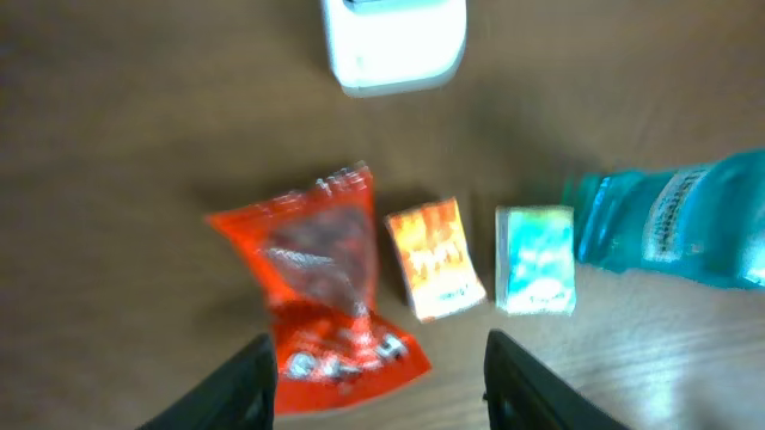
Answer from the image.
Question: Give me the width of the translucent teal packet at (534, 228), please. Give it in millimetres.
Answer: 53 millimetres.

